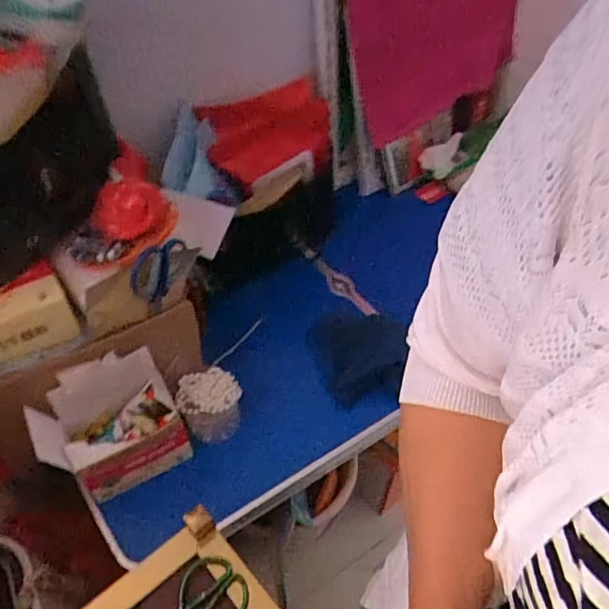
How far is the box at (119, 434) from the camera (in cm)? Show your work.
Opposite edges: (38, 458), (171, 393)
True size ≈ 22.2 cm
Apparent size = √((171 − 38)² + (458 − 393)²) = 148 px
Focal length ≈ 520 px
Distance = focal length × true size ÷ apparent size = 520 × 22.2 ÷ 148 = 78.0 cm
